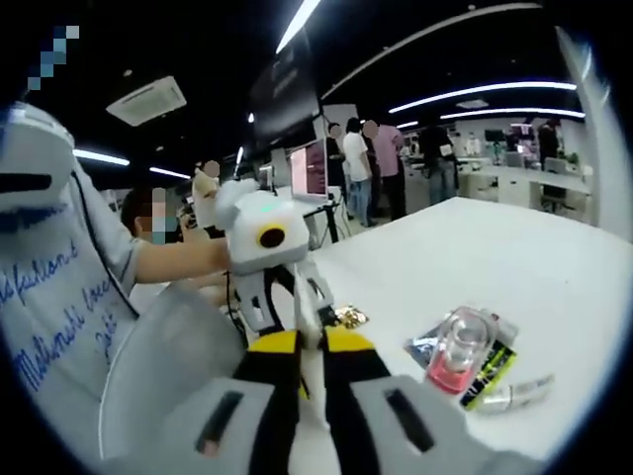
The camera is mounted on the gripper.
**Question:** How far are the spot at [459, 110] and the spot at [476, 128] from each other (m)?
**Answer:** 0.612

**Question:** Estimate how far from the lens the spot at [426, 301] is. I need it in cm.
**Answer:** 34.1

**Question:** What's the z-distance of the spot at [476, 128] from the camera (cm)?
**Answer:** 326.9

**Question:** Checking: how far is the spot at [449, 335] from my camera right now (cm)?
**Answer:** 9.9

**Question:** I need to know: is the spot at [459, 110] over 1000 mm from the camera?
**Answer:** Yes

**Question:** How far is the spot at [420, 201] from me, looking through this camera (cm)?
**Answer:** 258.4

